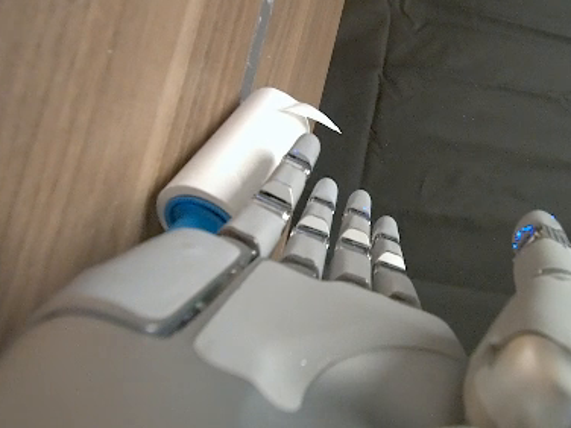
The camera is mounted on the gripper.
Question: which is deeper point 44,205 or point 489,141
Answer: point 489,141

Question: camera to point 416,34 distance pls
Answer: about 45.7 centimeters

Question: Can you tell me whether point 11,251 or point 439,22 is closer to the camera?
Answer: point 11,251

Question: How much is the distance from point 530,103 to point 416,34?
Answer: about 19.3 centimeters

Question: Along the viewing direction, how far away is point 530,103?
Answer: about 42.3 centimeters

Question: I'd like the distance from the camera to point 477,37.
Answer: about 43.8 centimeters

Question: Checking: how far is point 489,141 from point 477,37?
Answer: about 14.5 centimeters

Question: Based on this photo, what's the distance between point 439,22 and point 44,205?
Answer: about 51.3 centimeters

